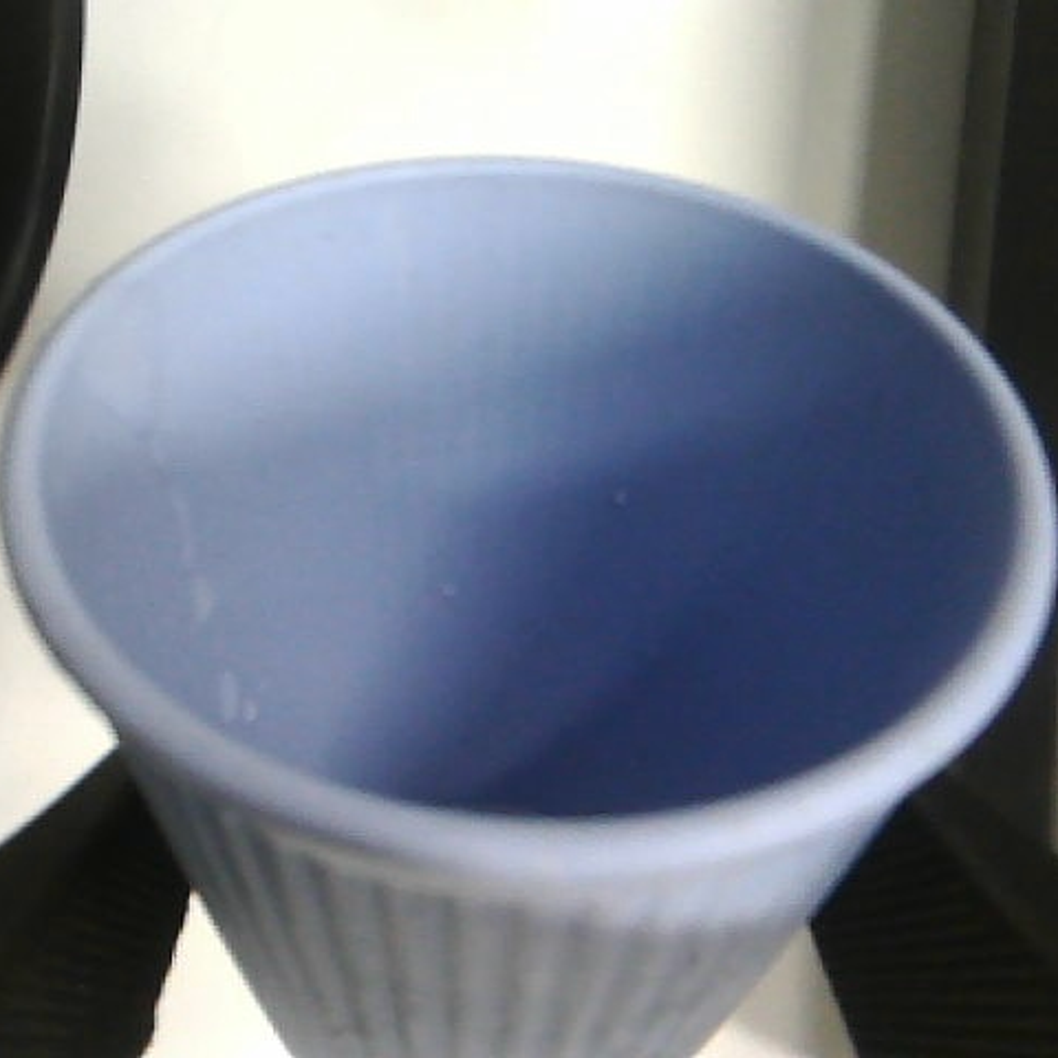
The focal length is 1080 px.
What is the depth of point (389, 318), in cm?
12.8
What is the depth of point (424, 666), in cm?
15.2
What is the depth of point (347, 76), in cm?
33.3
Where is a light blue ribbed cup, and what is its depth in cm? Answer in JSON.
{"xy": [523, 545], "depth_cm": 14.5}
